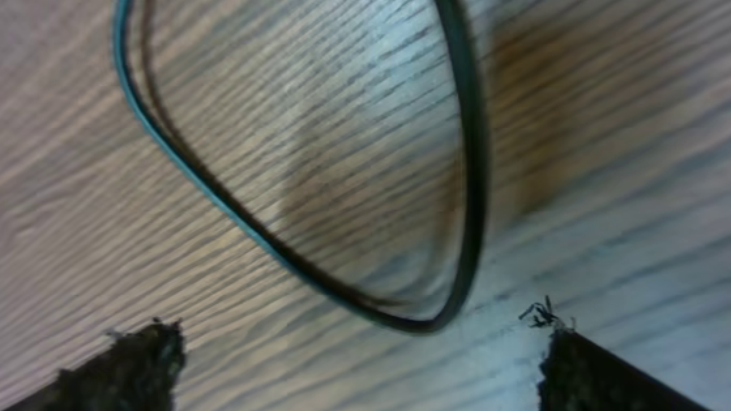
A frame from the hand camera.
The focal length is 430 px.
I'd like the distance from the camera to point (704, 358). (in centimetres) 11.9 centimetres
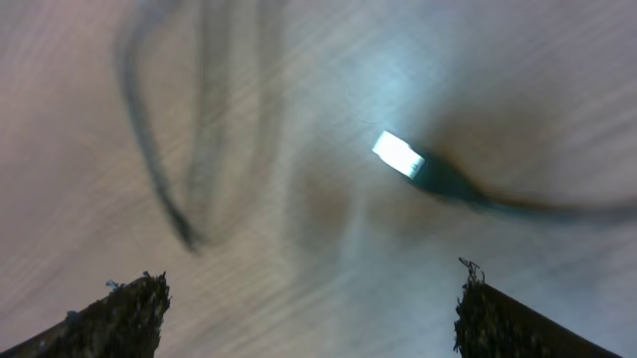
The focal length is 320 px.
I'd like the distance from the camera to point (61, 234). (in centimetres) 24.5 centimetres
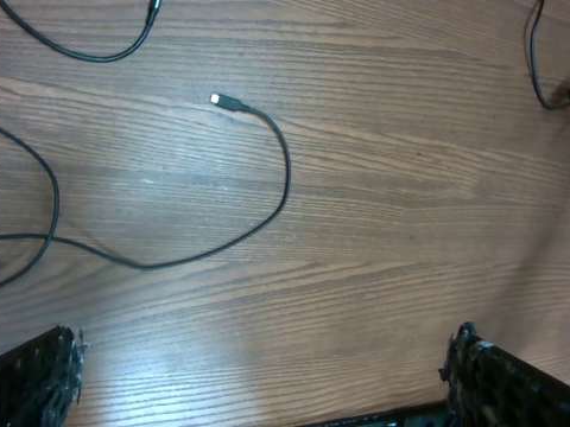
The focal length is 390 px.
I'd like the distance from the camera to point (352, 332). (in centimetres) 49.2 centimetres
